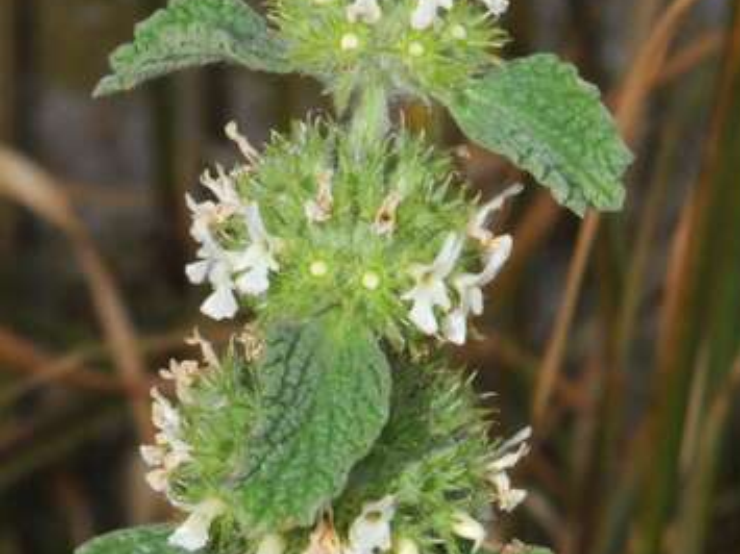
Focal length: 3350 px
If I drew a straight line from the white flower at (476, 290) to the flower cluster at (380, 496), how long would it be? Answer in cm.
1.3 cm
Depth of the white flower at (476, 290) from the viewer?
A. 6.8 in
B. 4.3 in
A
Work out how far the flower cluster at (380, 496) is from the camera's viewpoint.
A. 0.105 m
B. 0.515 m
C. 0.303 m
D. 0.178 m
D
